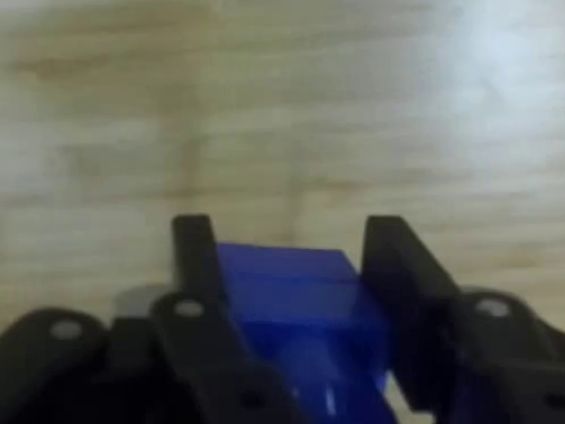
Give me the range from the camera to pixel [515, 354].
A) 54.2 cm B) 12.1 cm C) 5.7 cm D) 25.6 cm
B
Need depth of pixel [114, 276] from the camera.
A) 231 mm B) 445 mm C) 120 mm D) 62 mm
A
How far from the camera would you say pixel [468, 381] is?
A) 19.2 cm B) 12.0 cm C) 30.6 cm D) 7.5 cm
B
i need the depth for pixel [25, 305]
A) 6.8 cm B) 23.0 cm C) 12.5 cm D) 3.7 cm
B
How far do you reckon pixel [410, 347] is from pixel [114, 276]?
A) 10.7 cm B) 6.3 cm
A
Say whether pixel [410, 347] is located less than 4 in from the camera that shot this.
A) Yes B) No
B
